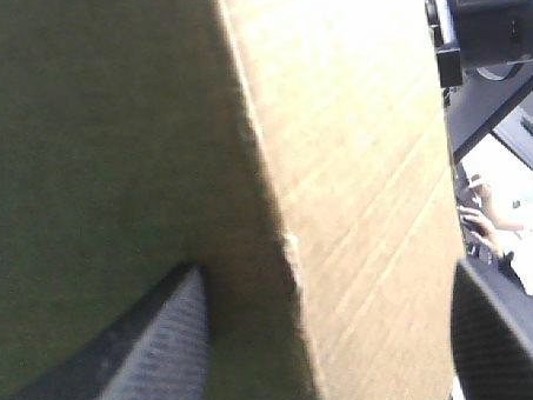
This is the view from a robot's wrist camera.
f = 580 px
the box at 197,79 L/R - Left.
